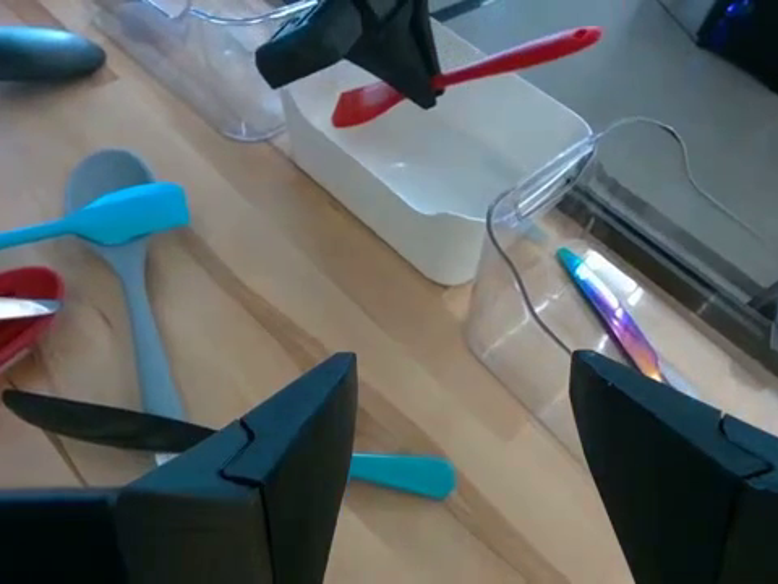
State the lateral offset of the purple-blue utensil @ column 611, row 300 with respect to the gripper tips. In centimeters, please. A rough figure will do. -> 12 right
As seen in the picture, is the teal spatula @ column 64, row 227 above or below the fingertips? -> above
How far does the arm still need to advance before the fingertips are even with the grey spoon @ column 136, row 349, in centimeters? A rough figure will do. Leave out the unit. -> 17
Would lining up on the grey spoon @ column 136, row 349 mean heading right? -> no
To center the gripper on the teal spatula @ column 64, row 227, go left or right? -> left
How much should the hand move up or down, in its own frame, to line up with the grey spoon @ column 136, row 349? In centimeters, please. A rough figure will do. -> 8 down
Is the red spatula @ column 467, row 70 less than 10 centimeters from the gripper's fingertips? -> no
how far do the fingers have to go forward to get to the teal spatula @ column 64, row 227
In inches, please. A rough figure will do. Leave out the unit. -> 8
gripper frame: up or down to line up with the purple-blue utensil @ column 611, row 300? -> down
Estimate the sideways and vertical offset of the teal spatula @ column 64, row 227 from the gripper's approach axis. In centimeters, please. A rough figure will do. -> 23 left; 2 down
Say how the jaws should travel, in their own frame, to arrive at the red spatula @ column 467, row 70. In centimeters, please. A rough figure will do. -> 2 right; 7 up; 26 forward
